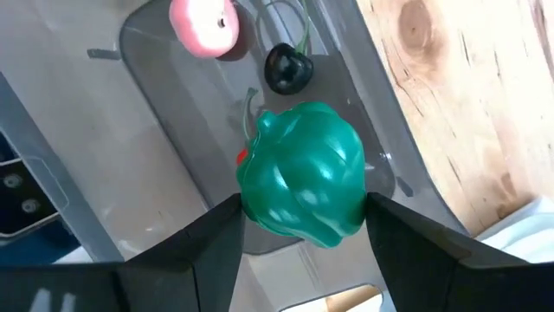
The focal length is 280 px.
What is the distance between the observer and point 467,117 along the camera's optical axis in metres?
0.16

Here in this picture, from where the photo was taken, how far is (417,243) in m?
0.07

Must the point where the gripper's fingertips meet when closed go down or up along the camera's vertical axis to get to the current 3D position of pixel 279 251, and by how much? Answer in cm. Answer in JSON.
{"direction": "down", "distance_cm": 4.8}

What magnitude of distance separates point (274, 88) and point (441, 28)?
94 millimetres

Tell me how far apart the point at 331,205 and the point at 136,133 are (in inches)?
5.99

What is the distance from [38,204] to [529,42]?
0.984ft

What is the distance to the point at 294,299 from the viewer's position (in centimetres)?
20.5

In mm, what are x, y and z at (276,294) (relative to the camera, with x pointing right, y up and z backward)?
(-4, -101, -206)

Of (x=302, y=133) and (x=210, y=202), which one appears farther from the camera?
(x=210, y=202)

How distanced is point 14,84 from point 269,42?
181 mm

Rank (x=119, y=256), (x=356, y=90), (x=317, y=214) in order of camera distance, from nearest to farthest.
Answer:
(x=317, y=214) → (x=356, y=90) → (x=119, y=256)

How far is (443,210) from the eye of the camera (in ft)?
0.56

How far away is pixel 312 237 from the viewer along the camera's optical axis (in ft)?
0.31

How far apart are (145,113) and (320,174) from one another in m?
0.14

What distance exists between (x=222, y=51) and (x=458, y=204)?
6.46 inches

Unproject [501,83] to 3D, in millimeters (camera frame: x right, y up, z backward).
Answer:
(119, 39, -151)

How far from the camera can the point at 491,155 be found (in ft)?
0.53

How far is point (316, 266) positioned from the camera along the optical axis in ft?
0.64

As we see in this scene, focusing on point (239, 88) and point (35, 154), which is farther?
point (35, 154)

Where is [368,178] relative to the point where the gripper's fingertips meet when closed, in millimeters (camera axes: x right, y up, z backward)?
(42, 5, -63)

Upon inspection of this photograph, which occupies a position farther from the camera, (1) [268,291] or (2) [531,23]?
(1) [268,291]

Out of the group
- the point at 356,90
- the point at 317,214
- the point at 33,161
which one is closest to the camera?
the point at 317,214

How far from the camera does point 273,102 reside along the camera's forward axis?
167 millimetres

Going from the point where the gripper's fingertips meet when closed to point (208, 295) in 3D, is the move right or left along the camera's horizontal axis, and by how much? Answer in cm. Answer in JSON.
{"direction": "left", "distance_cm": 2.9}

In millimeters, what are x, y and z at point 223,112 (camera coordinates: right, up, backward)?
(-36, 27, -172)

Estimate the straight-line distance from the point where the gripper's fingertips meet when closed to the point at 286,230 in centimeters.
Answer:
2.0

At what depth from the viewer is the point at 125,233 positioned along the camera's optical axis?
0.21m
